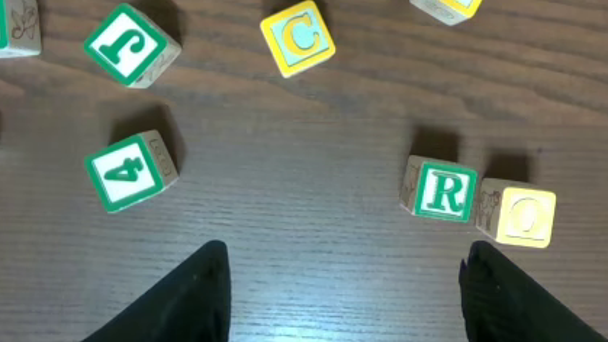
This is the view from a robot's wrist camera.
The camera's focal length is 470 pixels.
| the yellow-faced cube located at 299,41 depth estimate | 234 millimeters |
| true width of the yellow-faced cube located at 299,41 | 29 millimeters |
